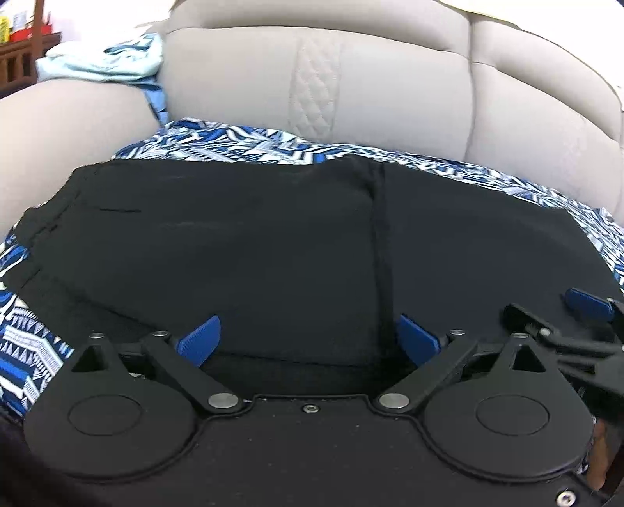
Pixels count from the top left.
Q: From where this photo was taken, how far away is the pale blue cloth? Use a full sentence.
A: The camera is separated from the pale blue cloth by 351 mm.
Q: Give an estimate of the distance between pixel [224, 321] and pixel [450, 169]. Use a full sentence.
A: Measured in 3D, the distance from pixel [224, 321] to pixel [450, 169] is 411 mm.
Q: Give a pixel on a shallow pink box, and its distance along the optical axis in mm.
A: There isn't a shallow pink box in this view.
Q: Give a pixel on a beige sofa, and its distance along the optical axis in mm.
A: [390, 86], 462 mm
